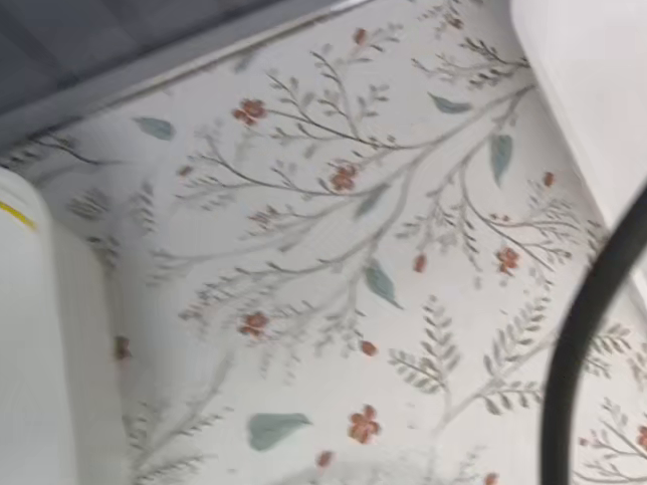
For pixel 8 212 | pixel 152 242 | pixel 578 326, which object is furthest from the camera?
pixel 152 242

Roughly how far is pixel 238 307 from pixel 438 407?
122mm

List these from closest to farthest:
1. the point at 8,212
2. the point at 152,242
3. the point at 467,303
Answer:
the point at 467,303, the point at 8,212, the point at 152,242

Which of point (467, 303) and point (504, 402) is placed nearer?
point (504, 402)

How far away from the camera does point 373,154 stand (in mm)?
405

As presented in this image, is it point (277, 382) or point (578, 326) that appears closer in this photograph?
point (578, 326)

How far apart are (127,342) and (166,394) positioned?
3.7 centimetres

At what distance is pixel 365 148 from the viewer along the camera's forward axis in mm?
408

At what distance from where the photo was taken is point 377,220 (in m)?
0.39

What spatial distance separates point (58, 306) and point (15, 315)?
0.09 metres

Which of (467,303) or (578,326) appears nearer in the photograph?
(578,326)

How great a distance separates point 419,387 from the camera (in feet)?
1.14

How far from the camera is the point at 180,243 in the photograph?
1.387 ft

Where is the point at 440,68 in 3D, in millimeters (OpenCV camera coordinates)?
(72, -99, 412)

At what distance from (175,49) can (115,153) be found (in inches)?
3.09

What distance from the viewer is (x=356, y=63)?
43.2 centimetres

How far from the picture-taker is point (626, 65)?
36.7cm

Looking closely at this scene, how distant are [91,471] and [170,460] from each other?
5.1 cm

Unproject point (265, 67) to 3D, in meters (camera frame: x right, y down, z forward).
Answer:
(-0.030, -0.101, 0.451)

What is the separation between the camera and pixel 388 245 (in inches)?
14.98

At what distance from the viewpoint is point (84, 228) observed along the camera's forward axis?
17.59 inches

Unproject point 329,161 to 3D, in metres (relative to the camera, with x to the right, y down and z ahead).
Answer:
(0.007, -0.044, 0.413)

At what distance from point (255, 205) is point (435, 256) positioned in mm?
109
